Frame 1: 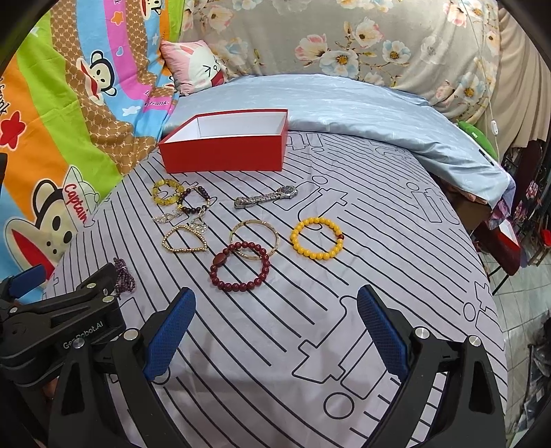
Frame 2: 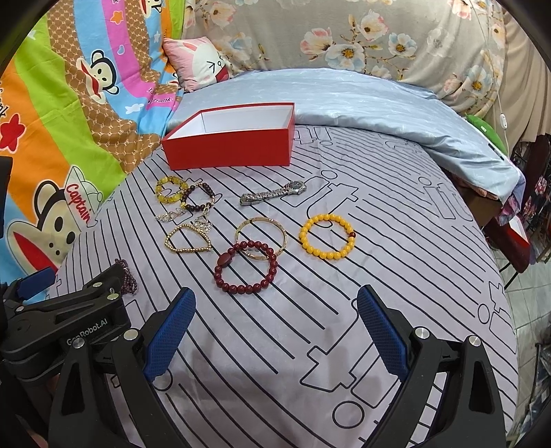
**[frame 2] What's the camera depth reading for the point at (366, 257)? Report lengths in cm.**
21.3

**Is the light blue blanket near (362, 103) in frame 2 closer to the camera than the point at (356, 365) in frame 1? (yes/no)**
no

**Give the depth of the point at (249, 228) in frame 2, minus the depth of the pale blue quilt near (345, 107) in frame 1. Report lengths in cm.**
-33.0

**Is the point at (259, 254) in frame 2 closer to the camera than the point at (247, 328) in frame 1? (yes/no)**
no

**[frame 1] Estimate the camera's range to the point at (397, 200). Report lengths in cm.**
29.7

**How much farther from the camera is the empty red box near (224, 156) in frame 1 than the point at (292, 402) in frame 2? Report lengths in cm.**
21.5

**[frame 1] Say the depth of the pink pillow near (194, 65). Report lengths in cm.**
75.9

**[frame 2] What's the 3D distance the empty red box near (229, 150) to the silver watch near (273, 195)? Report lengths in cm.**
11.8

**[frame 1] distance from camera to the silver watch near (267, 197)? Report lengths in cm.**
30.1

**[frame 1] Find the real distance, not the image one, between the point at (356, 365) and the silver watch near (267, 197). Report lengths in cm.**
23.8

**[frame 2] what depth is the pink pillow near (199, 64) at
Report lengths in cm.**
75.4

